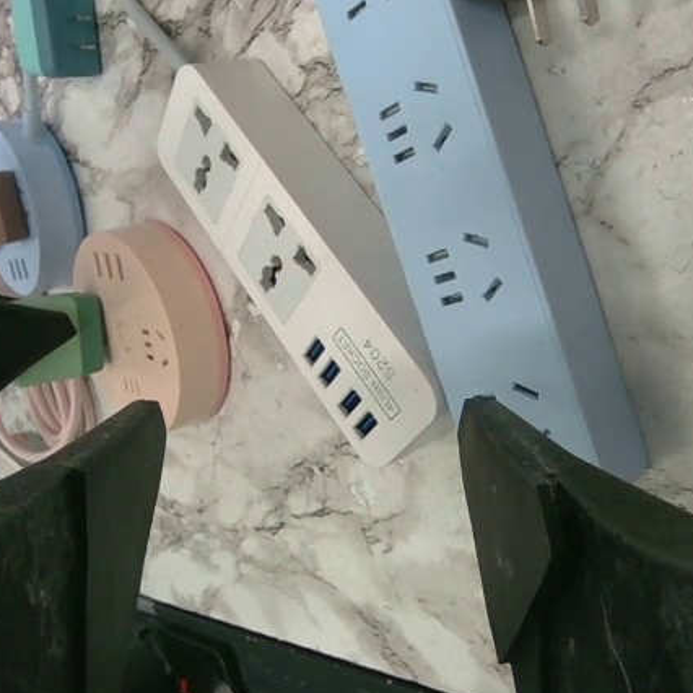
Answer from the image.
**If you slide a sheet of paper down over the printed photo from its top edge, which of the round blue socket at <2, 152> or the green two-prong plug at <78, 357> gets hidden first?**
the round blue socket

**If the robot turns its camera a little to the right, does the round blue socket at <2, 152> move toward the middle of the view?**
no

